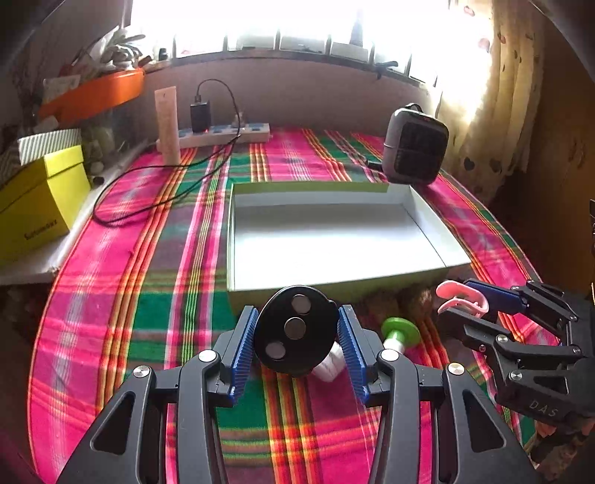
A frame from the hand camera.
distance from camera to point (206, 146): 16 inches
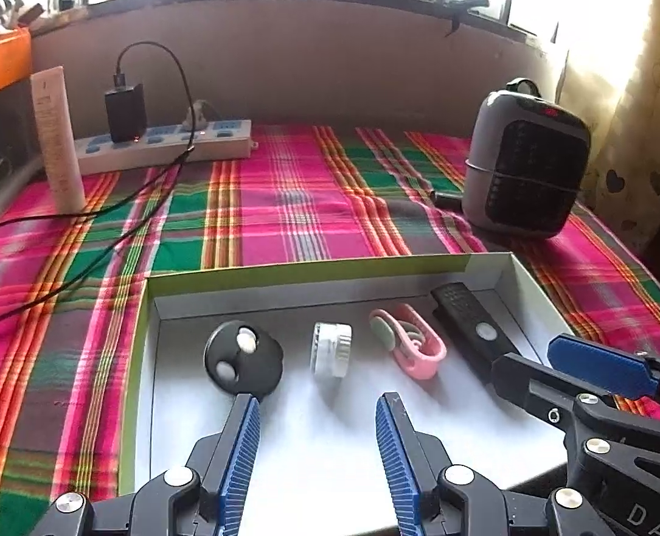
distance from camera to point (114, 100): 14 inches
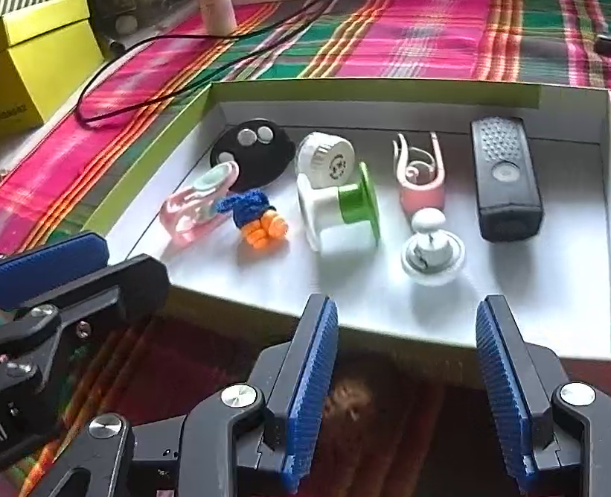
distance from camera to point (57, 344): 4 inches
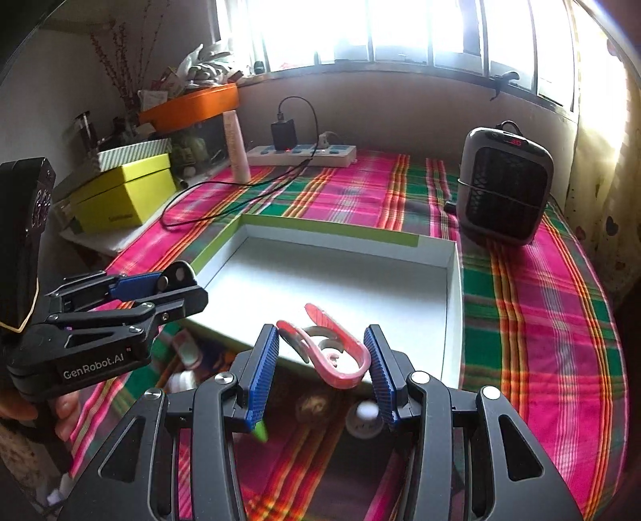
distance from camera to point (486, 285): 8 inches
